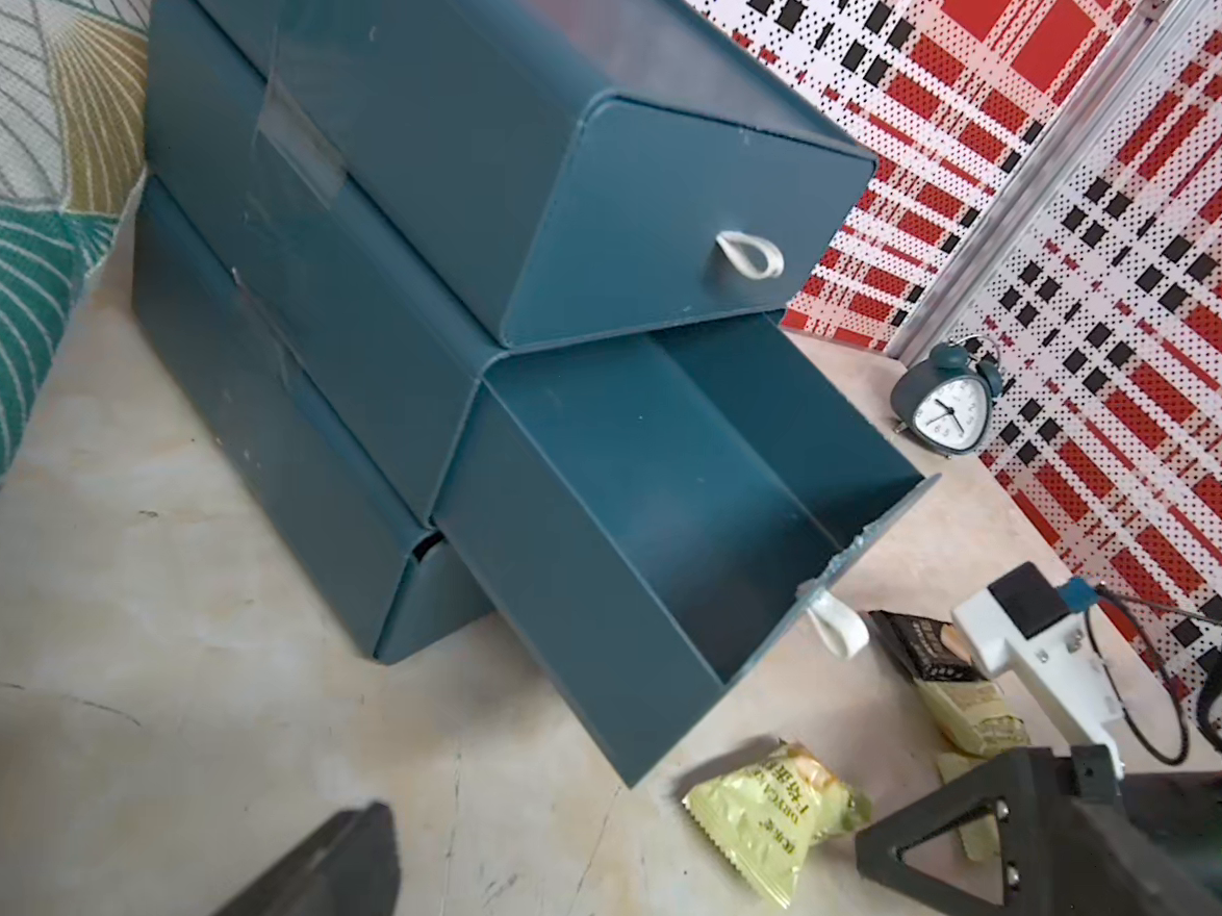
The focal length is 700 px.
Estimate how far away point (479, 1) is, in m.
0.174
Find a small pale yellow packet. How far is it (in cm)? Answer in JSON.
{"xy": [770, 807], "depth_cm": 30.0}
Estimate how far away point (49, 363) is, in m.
0.205
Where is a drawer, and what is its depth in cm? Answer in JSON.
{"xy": [555, 126], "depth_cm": 16.6}
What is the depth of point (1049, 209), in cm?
80.7
